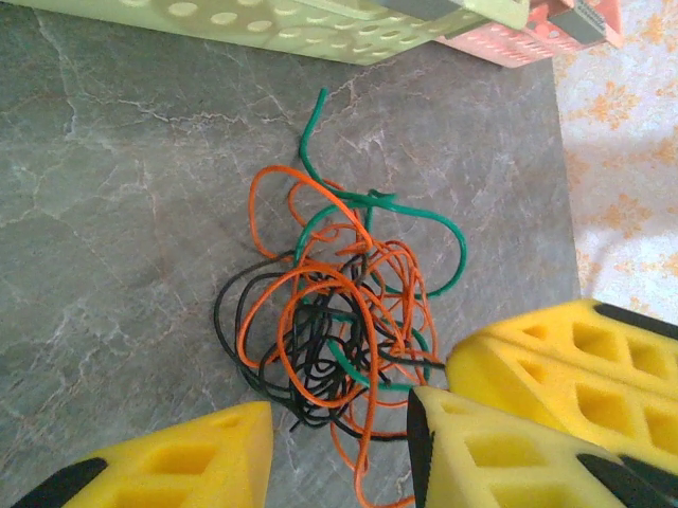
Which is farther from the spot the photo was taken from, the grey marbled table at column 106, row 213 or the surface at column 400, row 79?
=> The surface at column 400, row 79 is further.
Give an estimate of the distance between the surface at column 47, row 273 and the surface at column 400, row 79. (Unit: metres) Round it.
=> Somewhere around 0.21 meters.
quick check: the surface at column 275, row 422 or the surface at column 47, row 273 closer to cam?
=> The surface at column 47, row 273.
